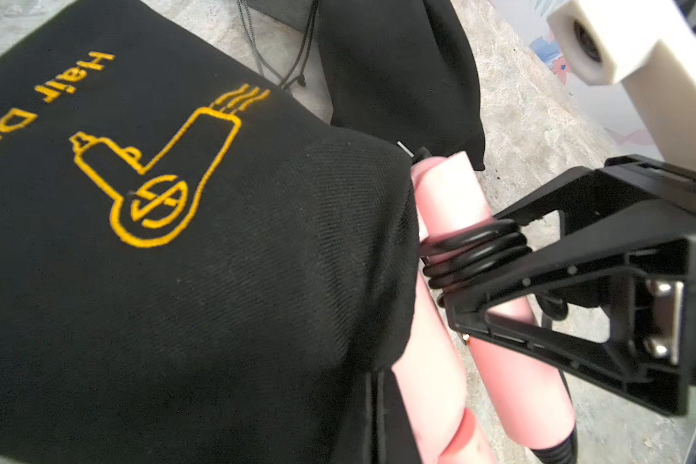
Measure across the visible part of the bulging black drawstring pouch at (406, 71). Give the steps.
Real span ≈ 13.6 cm
Edges: (328, 85), (474, 59)
Span in the image = √((474 - 328)² + (85 - 59)²) = 148 px
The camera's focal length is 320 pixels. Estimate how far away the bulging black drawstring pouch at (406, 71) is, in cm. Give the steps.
Depth = focal length · real span / span in the image = 320 · 13.6 / 148 = 29.4 cm
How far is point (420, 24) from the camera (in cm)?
27.7
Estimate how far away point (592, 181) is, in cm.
13.7
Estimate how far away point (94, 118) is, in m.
0.145
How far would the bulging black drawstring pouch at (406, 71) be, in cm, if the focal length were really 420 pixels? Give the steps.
Depth = focal length · real span / span in the image = 420 · 13.6 / 148 = 38.6 cm
